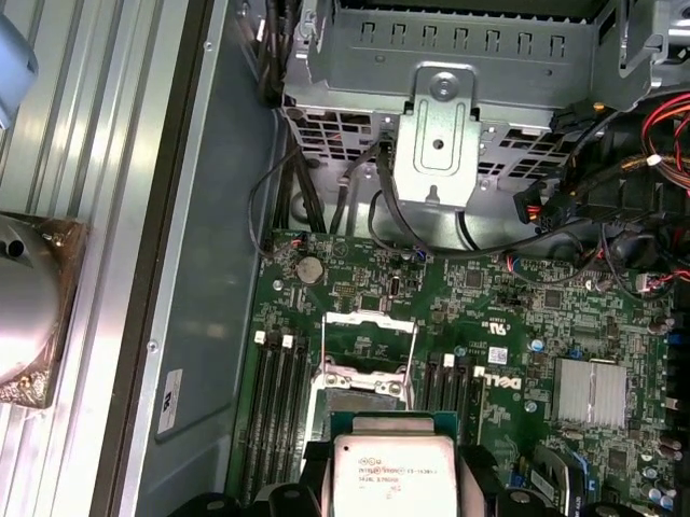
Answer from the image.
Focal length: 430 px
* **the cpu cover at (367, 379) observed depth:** 30.5 centimetres.
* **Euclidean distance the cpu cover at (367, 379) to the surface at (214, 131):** 19.4 centimetres.
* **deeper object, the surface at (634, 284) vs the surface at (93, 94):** The surface at (93, 94).
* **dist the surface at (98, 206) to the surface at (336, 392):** 26.4 centimetres.
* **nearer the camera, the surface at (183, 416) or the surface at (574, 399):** The surface at (183, 416).
